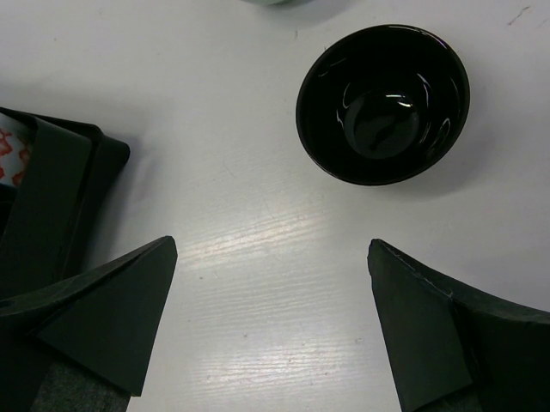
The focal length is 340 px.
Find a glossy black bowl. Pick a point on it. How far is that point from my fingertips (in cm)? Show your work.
Where the fingertips would meet: pixel (269, 246), depth ≈ 14.9 cm
Glossy black bowl: pixel (382, 107), depth ≈ 26.5 cm
Ahead = object depth − fingertip depth = 26.5 − 14.9 = 11.6 cm
Right of the fingertips ≈ 8.5 cm
Down from the fingertips ≈ -9.5 cm
Distance = √(ahead² + right² + down²) = √(11.6² + 8.5² + (-9.5)²) = 17.2 cm
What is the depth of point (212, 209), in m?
0.330
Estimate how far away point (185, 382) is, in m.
0.317
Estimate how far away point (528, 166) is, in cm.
24.0
